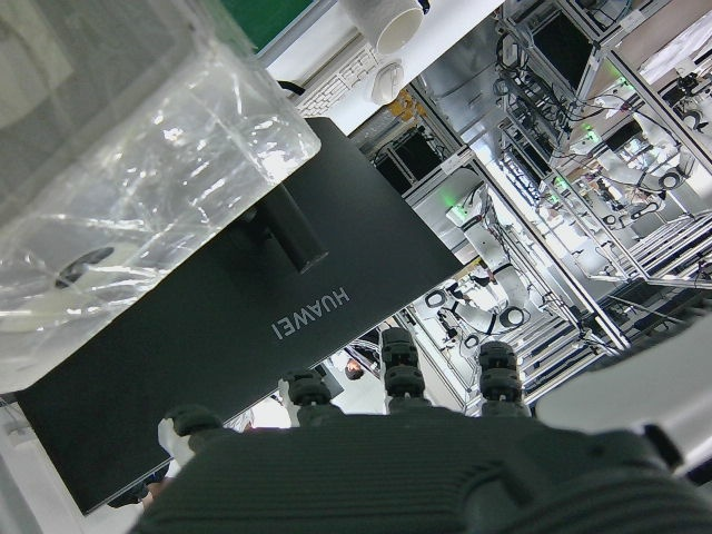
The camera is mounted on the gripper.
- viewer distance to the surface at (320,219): 64.4cm
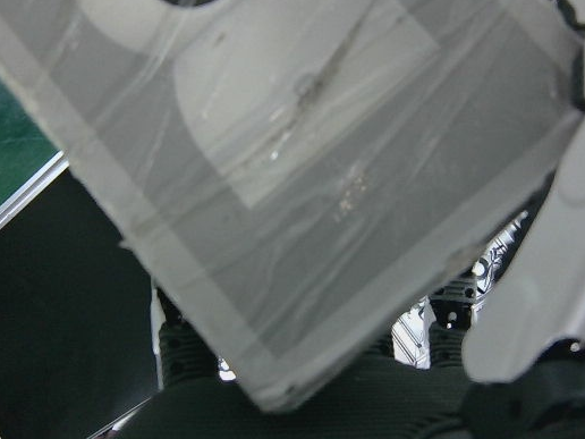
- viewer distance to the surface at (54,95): 11.3cm
